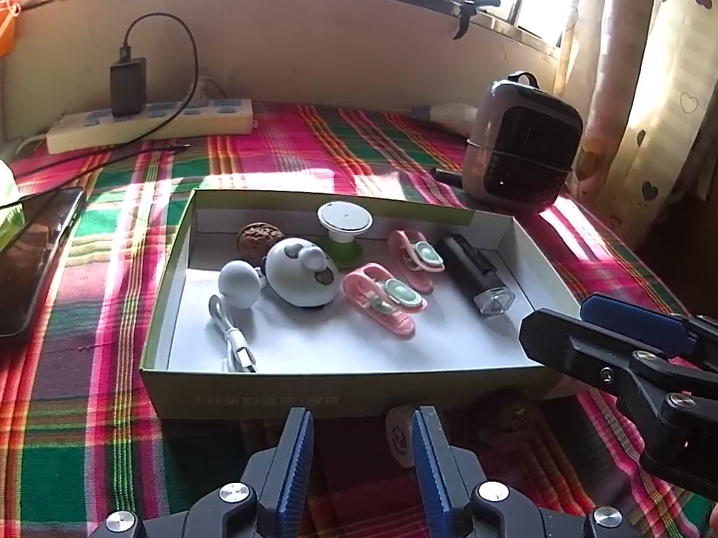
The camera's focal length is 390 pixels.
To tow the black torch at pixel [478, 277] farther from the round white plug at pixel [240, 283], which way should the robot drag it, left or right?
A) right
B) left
A) right
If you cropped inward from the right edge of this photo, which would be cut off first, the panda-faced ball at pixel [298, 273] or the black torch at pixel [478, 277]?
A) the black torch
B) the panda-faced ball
A) the black torch
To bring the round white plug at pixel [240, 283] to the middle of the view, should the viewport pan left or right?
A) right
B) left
B) left
